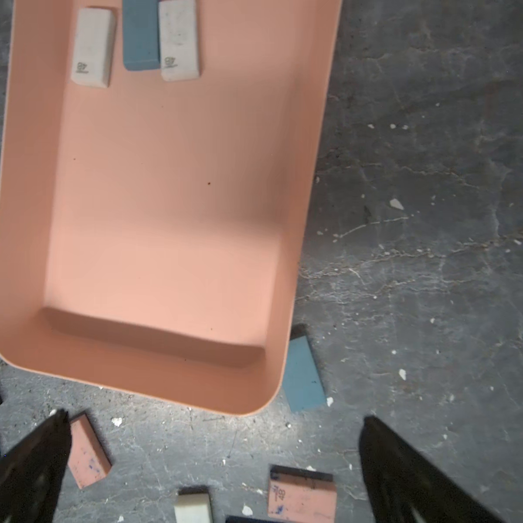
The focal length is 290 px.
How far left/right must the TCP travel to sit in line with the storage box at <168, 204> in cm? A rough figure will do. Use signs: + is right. -4
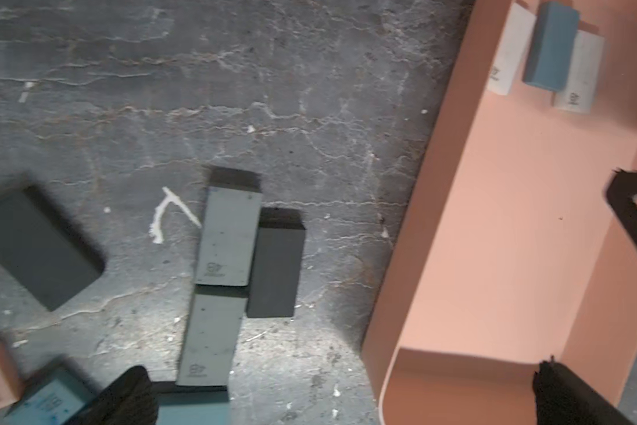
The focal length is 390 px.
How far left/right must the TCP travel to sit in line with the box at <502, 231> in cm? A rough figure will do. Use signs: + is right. 10
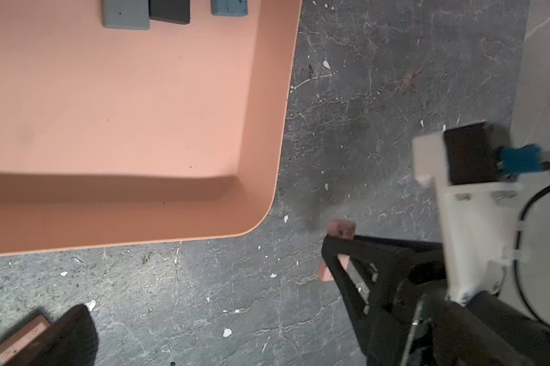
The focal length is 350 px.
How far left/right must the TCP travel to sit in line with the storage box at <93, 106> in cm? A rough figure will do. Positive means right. -10
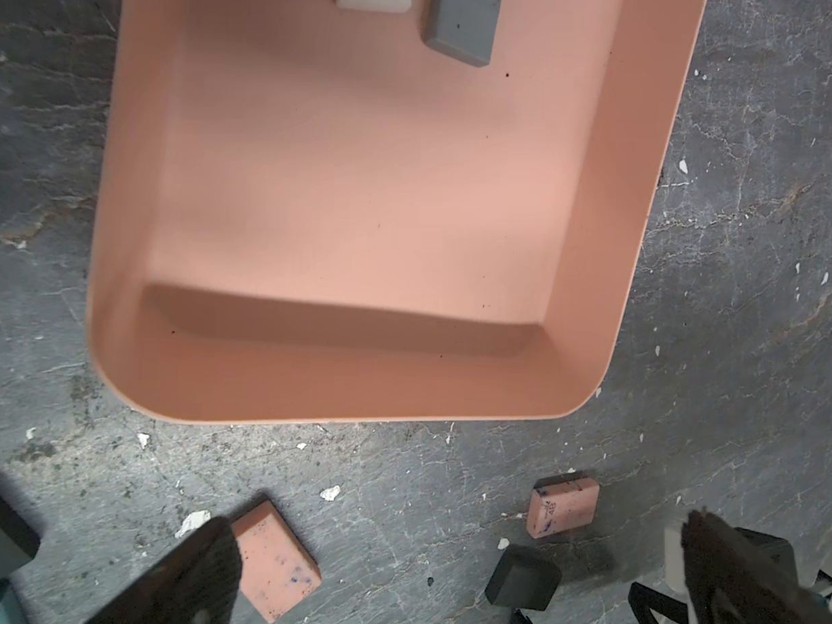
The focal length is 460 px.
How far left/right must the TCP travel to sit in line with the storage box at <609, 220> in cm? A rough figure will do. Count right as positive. 7
